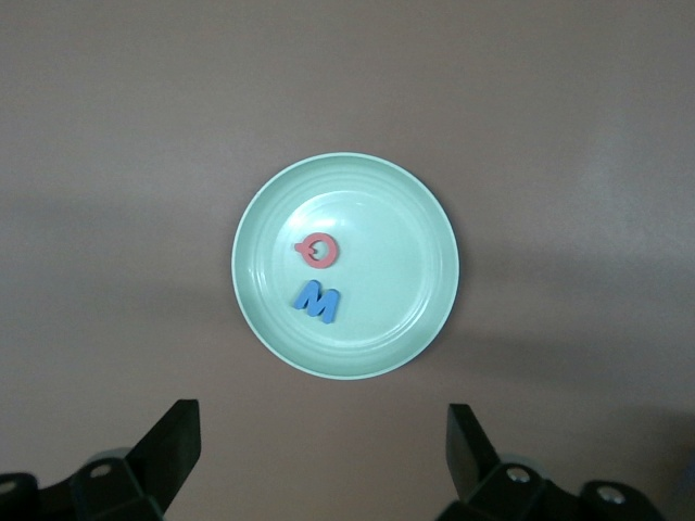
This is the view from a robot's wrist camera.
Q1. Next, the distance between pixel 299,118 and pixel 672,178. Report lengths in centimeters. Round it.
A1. 33 cm

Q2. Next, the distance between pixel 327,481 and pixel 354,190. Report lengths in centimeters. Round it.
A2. 29 cm

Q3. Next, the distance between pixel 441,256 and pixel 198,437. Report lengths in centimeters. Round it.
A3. 26 cm

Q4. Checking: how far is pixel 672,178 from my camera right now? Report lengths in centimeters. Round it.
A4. 36 cm

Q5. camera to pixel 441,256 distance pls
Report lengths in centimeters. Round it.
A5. 37 cm

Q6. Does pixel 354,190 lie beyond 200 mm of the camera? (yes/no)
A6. yes

